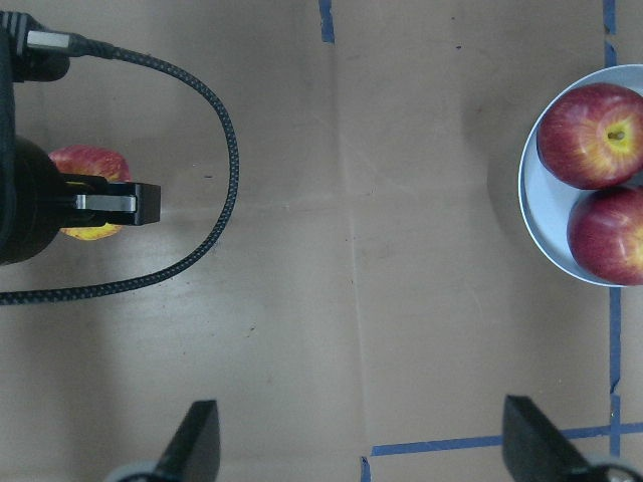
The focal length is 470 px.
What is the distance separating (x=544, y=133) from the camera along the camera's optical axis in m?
0.359

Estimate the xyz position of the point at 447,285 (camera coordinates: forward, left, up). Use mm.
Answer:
(418, -112, -39)

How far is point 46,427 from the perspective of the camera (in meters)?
0.436

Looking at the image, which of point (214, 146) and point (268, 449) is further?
point (268, 449)

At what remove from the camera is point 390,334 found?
0.424 m

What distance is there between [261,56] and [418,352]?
29.4cm

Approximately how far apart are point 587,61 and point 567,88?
0.043 meters

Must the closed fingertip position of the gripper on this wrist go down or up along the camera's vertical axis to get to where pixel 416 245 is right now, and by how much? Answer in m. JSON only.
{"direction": "up", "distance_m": 0.055}

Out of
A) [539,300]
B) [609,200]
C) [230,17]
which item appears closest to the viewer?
[609,200]

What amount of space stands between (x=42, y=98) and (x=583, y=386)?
54.6 cm

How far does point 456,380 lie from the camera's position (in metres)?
0.429

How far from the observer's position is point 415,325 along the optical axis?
42.3 centimetres

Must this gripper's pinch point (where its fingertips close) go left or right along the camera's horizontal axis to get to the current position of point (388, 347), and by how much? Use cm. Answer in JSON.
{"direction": "right", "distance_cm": 4.8}

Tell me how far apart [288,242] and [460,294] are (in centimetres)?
16.1

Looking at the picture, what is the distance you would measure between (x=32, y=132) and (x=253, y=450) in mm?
347

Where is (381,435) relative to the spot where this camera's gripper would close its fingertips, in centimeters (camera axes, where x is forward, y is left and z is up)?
(27.6, -4.3, -12.3)

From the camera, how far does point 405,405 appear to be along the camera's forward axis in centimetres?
43.3

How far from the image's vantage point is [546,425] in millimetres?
124

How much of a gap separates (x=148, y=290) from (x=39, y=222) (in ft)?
0.660

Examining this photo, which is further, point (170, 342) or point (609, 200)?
point (170, 342)

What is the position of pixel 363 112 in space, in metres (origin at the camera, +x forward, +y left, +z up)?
(0.398, -0.034, 0.111)

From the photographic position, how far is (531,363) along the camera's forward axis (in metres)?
0.428

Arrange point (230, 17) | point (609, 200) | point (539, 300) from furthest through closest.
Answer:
1. point (539, 300)
2. point (230, 17)
3. point (609, 200)

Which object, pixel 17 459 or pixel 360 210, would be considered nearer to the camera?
pixel 360 210

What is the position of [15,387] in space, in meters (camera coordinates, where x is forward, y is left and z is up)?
(0.431, 0.286, -0.134)

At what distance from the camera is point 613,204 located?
35.1 centimetres

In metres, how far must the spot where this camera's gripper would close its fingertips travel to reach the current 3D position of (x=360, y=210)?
0.264
